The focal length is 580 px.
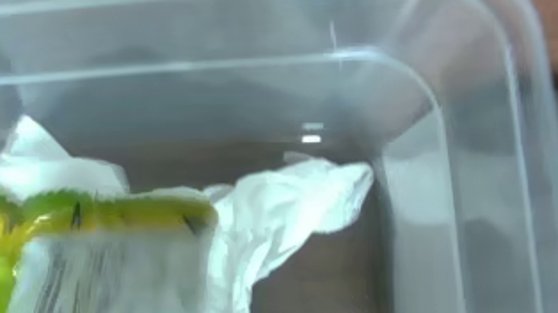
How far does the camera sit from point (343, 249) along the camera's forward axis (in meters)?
0.206

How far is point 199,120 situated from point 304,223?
0.049 metres

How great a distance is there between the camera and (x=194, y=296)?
16.9 centimetres

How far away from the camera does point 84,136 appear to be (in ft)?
0.639

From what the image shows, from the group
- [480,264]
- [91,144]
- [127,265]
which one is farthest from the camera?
[91,144]

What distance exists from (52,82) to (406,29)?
0.093 m

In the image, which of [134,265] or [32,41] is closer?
[32,41]

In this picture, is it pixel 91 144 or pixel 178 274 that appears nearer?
pixel 178 274

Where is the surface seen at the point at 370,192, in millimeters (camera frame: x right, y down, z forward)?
(31, 13, 207)

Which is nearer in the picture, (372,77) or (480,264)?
(480,264)

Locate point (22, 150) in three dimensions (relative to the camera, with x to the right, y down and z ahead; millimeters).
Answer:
(-80, -2, 172)

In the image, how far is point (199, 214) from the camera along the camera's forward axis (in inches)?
6.99

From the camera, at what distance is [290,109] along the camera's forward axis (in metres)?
0.187

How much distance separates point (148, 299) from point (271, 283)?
0.055 meters

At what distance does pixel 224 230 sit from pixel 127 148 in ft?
0.161

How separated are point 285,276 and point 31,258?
0.288ft

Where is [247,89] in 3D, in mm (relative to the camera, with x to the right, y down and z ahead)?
(-10, -19, 170)

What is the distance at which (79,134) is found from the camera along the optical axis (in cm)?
19.3

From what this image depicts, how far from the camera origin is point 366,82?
168 mm

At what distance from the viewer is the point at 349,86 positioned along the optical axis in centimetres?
17.2

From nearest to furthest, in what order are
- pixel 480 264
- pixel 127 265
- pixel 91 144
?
pixel 480 264
pixel 127 265
pixel 91 144

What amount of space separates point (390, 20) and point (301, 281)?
101 millimetres

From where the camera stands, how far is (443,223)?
0.149 meters
